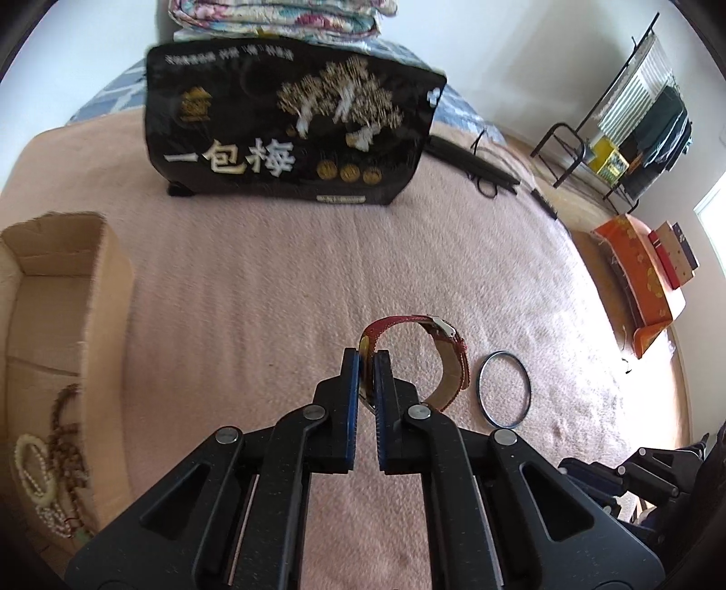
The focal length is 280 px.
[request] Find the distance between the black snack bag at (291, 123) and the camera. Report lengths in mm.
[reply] 184 millimeters.
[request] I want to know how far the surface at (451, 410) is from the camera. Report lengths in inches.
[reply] 7.4 inches.
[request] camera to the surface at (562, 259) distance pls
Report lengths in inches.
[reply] 13.8 inches.
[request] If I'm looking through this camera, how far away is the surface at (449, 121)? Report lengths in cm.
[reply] 50.3 centimeters.
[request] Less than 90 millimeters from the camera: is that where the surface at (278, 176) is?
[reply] No.
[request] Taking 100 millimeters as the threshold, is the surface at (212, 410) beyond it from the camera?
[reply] Yes.
